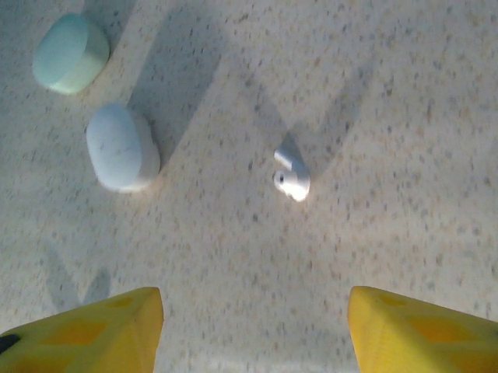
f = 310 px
Given the closed white case @ 121,148 and the closed mint case @ 71,53, which one is closer to the end-effector's fingertips?
1: the closed mint case
2: the closed white case

2

Which vertical direction in the frame gets the loose earbud @ 292,177 over to the closed mint case @ 71,53?
1: down
2: up

2

Say the robot moves its gripper 0.03 m forward in the direction it's pointing. Would the fingertips end up past where they'd be level with the loose earbud @ 292,177?
1: Yes
2: No

2

For a robot that picked up the closed white case @ 121,148, which way would it carry it to reach the loose earbud @ 292,177, left or right in the frame?
1: left
2: right

2

